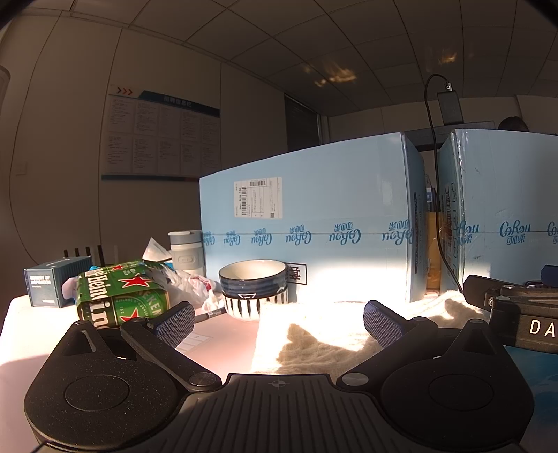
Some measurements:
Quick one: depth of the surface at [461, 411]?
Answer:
About 4.1 cm.
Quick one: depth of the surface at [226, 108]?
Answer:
About 240.6 cm.
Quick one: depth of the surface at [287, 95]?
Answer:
About 327.1 cm.
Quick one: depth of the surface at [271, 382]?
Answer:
About 6.2 cm.
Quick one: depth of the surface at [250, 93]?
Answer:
About 267.2 cm.
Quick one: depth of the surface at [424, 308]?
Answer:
About 23.2 cm.
